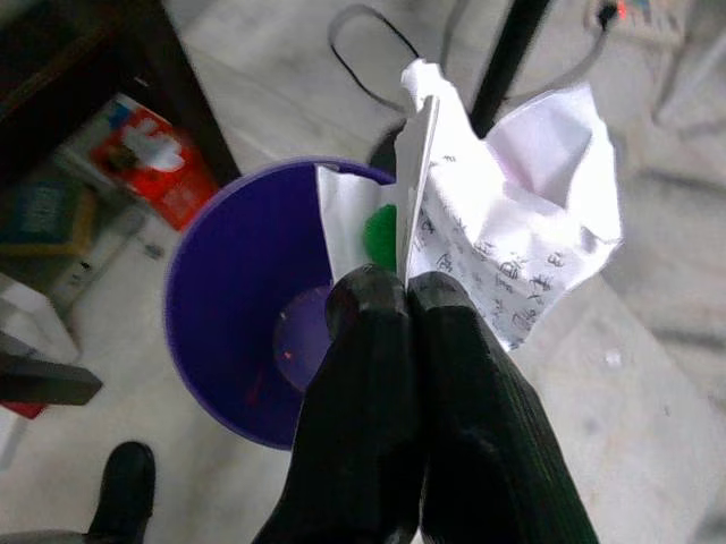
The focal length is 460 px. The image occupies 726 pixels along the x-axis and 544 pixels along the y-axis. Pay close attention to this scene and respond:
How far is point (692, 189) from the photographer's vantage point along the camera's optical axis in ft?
2.66

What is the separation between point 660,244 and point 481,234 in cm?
81.4

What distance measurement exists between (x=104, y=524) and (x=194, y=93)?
0.55 meters

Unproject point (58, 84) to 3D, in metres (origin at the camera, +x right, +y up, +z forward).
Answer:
(-0.216, 0.134, 0.328)

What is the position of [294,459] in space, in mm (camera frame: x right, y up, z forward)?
(-9, -25, 60)

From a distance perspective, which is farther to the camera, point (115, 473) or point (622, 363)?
point (622, 363)

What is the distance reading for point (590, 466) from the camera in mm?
666

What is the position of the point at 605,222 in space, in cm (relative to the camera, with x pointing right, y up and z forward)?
(6.0, 1.2, 11.2)

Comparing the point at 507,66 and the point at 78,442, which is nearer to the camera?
the point at 507,66

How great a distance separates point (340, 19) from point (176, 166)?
457 millimetres

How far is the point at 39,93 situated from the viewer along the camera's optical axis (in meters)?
0.32

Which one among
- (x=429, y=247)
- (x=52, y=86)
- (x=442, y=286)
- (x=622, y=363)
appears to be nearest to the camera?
(x=442, y=286)

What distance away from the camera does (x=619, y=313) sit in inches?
28.87

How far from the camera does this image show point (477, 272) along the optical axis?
12.3cm

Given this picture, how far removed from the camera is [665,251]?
30.38 inches

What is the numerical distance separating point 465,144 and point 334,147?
2.323ft

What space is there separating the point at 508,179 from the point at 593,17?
3.246 feet

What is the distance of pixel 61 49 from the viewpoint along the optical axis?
1.071 ft

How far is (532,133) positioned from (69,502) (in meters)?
0.77

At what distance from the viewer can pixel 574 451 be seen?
67.1 centimetres

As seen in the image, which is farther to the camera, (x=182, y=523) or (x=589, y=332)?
(x=589, y=332)

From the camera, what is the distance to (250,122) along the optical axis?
818 mm

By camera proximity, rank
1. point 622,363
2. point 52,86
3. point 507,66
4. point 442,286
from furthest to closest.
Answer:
point 622,363, point 507,66, point 52,86, point 442,286
